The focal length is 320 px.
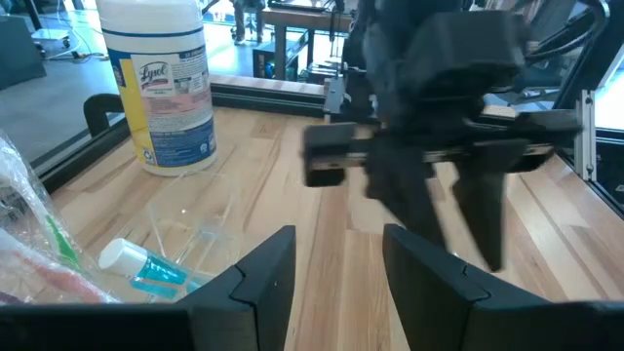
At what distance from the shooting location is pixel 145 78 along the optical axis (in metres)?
0.349

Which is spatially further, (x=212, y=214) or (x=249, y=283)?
(x=212, y=214)

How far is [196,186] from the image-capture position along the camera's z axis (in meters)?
0.416

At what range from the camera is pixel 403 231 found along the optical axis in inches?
3.92

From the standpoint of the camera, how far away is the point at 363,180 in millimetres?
452

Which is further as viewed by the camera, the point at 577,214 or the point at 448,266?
the point at 577,214

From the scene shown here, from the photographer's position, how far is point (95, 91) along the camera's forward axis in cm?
294.4

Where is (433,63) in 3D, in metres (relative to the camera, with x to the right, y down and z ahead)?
(0.065, -0.063, 0.172)

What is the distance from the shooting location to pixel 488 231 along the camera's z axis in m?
0.186

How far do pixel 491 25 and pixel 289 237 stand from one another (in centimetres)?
15.6

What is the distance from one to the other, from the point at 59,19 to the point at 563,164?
582.5 centimetres

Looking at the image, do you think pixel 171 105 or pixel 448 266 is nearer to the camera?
pixel 448 266

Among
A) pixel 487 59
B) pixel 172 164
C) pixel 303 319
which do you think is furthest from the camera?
pixel 172 164

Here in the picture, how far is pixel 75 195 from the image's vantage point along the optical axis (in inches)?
15.13

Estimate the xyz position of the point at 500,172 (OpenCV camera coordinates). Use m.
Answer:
(0.116, -0.004, 0.196)

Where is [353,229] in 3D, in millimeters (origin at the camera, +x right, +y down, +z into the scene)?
(46, 59, 368)

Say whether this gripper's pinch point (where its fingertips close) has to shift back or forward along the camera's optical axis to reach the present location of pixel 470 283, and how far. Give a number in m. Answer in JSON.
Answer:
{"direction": "back", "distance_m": 0.044}

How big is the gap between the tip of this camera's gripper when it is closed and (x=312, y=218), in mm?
270

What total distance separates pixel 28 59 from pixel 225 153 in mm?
3764

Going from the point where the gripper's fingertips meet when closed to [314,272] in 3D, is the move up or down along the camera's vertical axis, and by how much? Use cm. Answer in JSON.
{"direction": "down", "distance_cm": 7.4}

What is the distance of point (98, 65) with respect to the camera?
3.506 meters

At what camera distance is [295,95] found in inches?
26.05

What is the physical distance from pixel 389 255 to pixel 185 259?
27.2 cm

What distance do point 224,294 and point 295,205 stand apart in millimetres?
336

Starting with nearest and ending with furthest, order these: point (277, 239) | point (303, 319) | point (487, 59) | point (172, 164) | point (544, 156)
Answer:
point (277, 239) → point (487, 59) → point (544, 156) → point (303, 319) → point (172, 164)

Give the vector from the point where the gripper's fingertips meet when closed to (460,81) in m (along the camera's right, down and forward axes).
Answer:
(0.073, -0.074, 0.067)

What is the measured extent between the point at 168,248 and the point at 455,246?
314 millimetres
